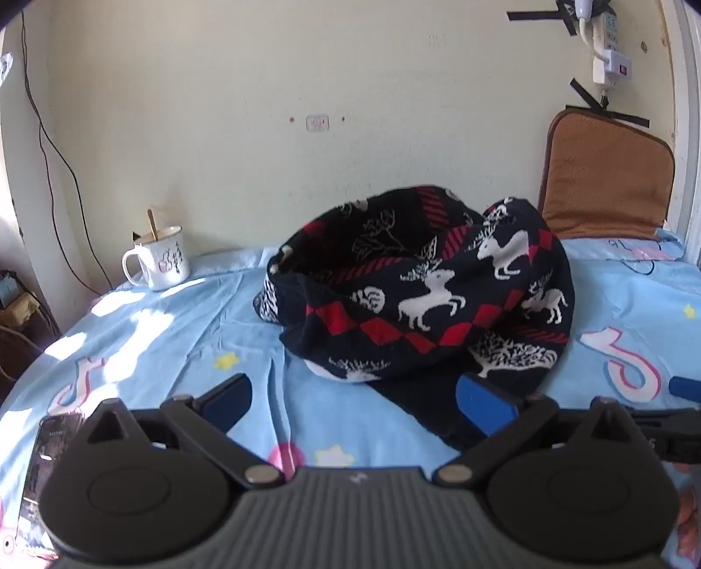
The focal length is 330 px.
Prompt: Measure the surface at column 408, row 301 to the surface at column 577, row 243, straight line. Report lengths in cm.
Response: Roughly 38.3 centimetres.

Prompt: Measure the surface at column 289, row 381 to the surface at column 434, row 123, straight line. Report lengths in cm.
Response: Roughly 41.0 centimetres.

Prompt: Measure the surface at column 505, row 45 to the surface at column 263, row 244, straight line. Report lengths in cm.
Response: Roughly 52.7 centimetres.

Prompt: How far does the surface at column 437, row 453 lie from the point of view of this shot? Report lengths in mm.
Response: Maybe 202 millimetres.

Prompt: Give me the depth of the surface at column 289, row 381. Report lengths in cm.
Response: The depth is 27.4 centimetres.

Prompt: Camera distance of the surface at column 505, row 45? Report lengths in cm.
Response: It's roughly 34.9 centimetres from the lens.

